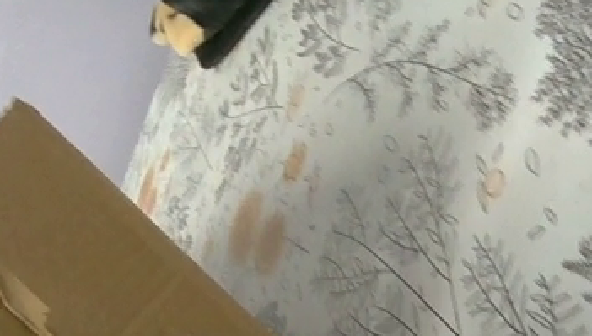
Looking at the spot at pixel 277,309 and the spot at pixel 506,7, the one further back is the spot at pixel 277,309.
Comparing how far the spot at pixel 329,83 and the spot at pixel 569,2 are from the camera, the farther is the spot at pixel 329,83.
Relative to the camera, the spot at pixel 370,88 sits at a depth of 28.7 centimeters.
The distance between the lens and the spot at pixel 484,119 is 21.3 centimeters.
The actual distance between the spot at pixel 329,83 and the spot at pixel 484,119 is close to 12.2 centimeters.
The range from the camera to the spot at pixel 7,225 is 18.6 centimeters.
